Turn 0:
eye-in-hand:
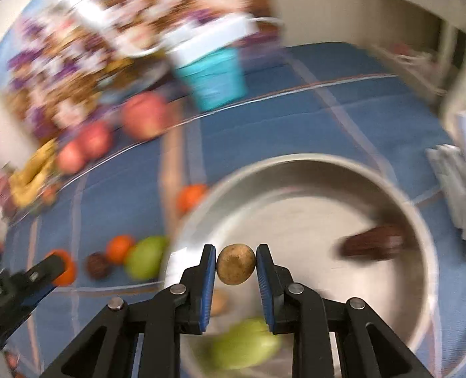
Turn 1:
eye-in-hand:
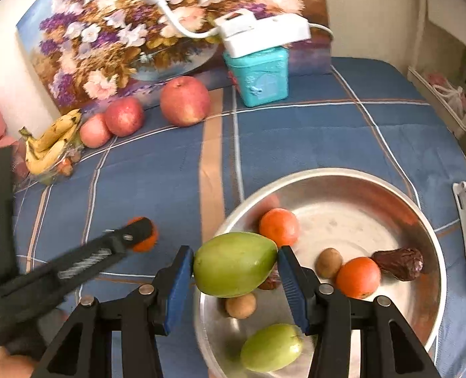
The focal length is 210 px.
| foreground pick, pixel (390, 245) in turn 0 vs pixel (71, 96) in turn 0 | pixel (390, 245) in turn 0 |
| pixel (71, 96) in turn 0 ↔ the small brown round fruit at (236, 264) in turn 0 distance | 43.2 centimetres |
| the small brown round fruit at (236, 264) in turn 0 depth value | 11.0 centimetres |
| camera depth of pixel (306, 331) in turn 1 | 6.1 centimetres |
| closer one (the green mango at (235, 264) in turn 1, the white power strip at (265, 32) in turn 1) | the green mango |
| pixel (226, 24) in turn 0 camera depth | 20.5 centimetres |
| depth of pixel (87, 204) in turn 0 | 27.8 centimetres |
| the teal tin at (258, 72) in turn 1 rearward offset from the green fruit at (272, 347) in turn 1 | 12.7 centimetres |
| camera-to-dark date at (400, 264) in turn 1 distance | 12.3 centimetres |
